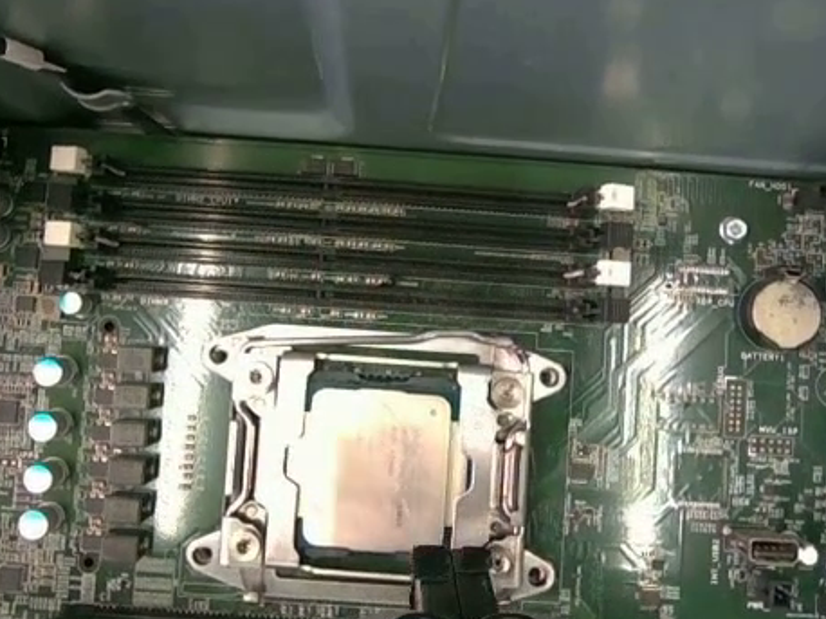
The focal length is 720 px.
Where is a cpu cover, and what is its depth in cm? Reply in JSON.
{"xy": [516, 468], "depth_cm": 19.7}
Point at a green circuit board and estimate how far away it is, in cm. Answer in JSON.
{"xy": [698, 316], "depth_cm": 20.7}
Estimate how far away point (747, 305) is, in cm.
20.4
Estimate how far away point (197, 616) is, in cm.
19.7
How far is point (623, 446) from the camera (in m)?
0.204
